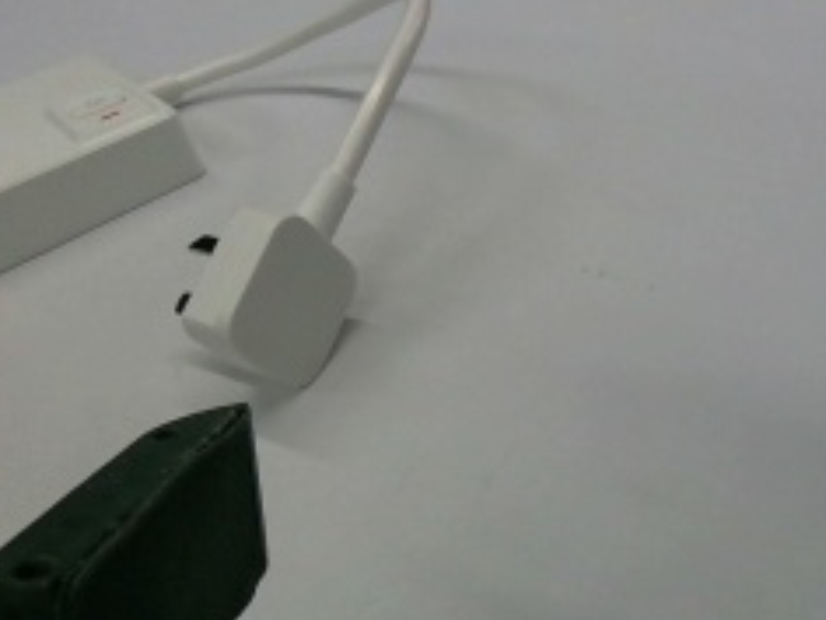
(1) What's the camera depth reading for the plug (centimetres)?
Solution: The camera is 17.5 centimetres from the plug.
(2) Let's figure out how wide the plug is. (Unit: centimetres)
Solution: Best guess: 3.4 centimetres.
